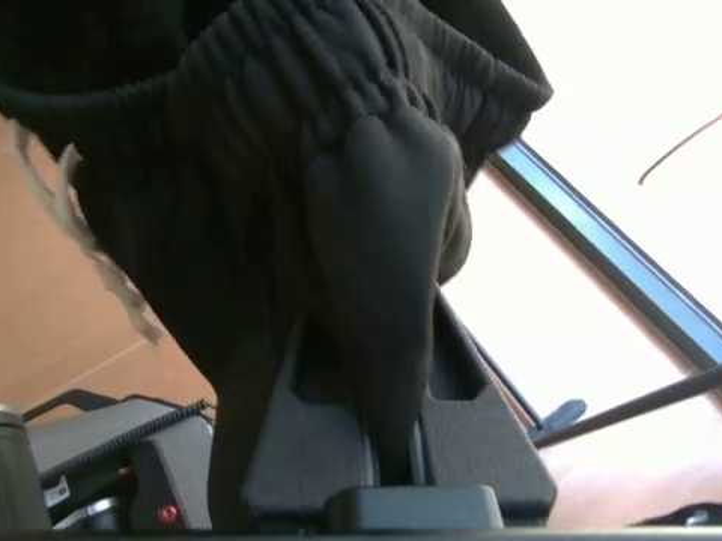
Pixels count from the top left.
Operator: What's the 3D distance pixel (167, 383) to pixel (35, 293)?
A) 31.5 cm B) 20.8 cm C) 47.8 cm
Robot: C) 47.8 cm
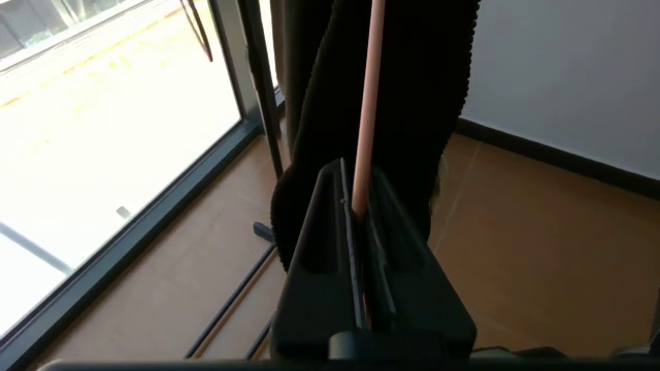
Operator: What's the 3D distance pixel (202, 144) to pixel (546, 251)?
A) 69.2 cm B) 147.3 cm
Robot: B) 147.3 cm
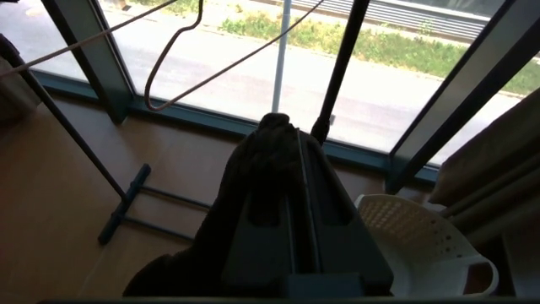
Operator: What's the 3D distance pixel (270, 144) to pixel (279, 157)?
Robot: 0.6 cm
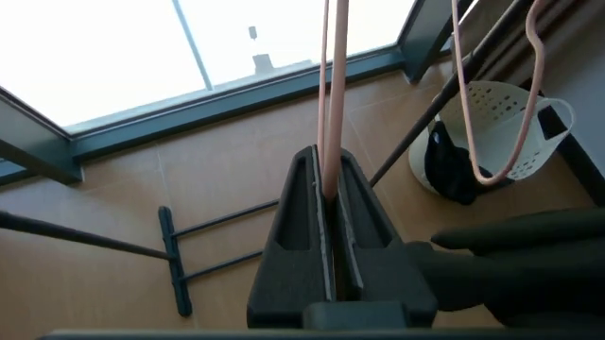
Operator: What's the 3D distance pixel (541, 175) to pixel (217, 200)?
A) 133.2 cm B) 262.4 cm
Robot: A) 133.2 cm
